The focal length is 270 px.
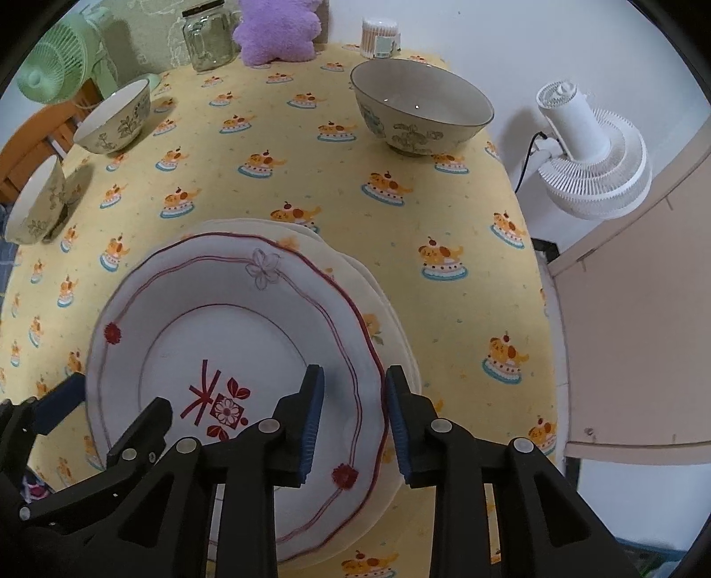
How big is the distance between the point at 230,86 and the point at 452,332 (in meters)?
0.414

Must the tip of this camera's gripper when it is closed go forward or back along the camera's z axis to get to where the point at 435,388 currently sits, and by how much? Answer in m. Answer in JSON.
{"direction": "forward", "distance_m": 0.039}

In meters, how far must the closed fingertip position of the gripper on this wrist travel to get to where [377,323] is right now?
0.030

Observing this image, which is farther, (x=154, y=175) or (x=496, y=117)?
(x=496, y=117)

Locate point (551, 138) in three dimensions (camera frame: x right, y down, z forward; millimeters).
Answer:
(379, -318, 349)

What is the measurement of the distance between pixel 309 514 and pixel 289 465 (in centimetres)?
6.3

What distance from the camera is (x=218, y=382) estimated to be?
13.5 centimetres

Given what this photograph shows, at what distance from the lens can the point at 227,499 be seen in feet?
0.155

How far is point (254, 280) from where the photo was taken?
13.6 cm

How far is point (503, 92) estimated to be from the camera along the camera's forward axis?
398 mm

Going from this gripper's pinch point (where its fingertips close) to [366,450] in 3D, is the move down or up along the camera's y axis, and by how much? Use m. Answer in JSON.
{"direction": "down", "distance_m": 0.027}

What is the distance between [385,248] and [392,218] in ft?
0.093

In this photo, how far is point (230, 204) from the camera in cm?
20.0

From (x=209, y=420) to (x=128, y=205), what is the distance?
0.235m

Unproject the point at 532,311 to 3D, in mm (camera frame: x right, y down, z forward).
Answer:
(147, 5, 191)

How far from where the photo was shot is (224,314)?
0.471 feet

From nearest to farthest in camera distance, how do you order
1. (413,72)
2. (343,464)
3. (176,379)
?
(343,464) < (176,379) < (413,72)

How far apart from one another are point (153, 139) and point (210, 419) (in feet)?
1.103

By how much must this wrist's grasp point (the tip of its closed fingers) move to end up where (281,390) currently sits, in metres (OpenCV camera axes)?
(-0.039, 0.008, 0.007)

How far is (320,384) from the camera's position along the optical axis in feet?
0.361

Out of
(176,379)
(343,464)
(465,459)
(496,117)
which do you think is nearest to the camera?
(465,459)

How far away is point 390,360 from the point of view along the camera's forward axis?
127mm

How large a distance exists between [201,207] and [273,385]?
16.6 centimetres

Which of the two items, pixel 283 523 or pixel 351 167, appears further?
pixel 351 167

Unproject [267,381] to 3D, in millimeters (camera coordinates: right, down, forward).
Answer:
(-46, 41, 137)

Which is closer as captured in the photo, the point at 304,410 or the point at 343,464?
the point at 304,410

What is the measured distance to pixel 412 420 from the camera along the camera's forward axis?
0.082 meters
